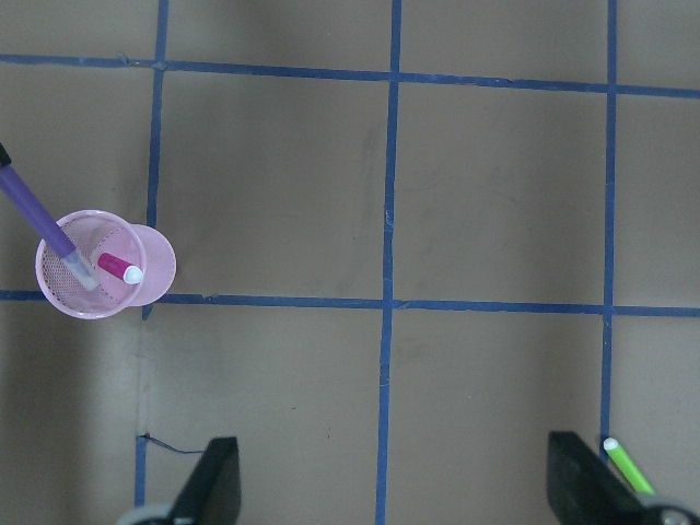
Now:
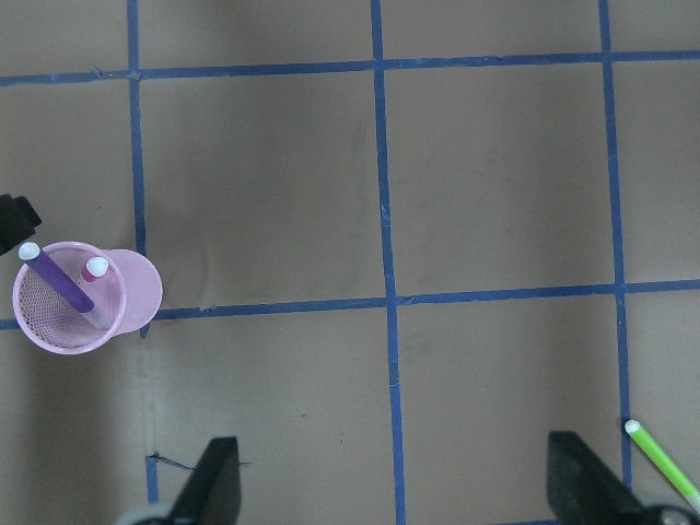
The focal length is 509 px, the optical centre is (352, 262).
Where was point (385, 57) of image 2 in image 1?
[401, 70]
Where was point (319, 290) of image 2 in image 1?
[320, 287]
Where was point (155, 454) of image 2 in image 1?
[146, 434]
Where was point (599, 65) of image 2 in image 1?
[604, 95]
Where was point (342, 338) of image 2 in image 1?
[338, 336]
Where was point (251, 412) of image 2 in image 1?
[242, 401]
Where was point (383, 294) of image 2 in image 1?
[380, 296]
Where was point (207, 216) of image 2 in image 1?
[217, 206]
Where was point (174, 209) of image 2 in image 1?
[186, 197]
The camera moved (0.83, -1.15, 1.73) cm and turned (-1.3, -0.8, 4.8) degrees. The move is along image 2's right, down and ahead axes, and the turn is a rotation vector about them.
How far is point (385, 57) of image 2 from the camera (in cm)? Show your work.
In image 1: (401, 70)
Lens distortion: small
Corrected for the turn = (401, 70) rotated by (1.3, 0.8, -4.8) degrees = (392, 53)
Parallax in x = 392 - 385 = 7 px, too small to triangulate
Estimated depth ~ 51.5 cm
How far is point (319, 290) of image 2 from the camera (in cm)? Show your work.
In image 1: (320, 287)
Lens distortion: small
Corrected for the turn = (320, 287) rotated by (1.3, 0.8, -4.8) degrees = (329, 278)
Parallax in y = 278 - 290 = -12 px
Pixels from centre = 278 - 262 = 16 px
Depth = (focal length * move down - pixels from centre * move ahead) / parallax = (509 * (-1.15) - 16 * 1.73) / (-12) = (-585.35 - 27.68) / (-12) = -613.03 / (-12) = 51.1 cm
